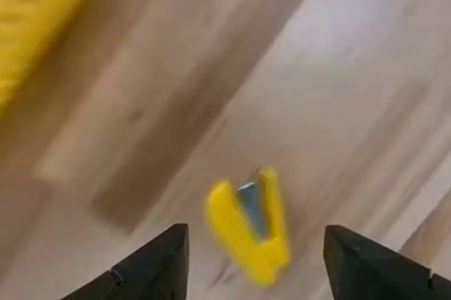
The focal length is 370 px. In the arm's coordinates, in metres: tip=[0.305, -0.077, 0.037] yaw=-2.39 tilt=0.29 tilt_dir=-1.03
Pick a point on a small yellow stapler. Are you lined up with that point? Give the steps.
Small yellow stapler: pixel (249, 224)
Spot straight below the gripper: (244, 226)
Error right in the image ≈ 0.002 m
Error up in the image ≈ 0.001 m
Image right, in the arm's axes = (cos(yaw), sin(yaw)) = (cos(-2.39), sin(-2.39)) = (-0.731, -0.683)
Image up, in the arm's axes = (-sin(yaw), cos(yaw)) = (0.683, -0.731)
Move = error right * image right + error up * image up = 0.002 * (-0.731, -0.683) + 0.001 * (0.683, -0.731) = (-0.001, -0.002) m
Goal = tip + move = (0.305, -0.077) + (-0.001, -0.002) = (0.304, -0.079) m
Distance to move = sqrt((-0.001)^2 + (-0.002)^2) = 0.002 m
Lined up (within 0.02 m)? 0.002 < 0.02, so yes
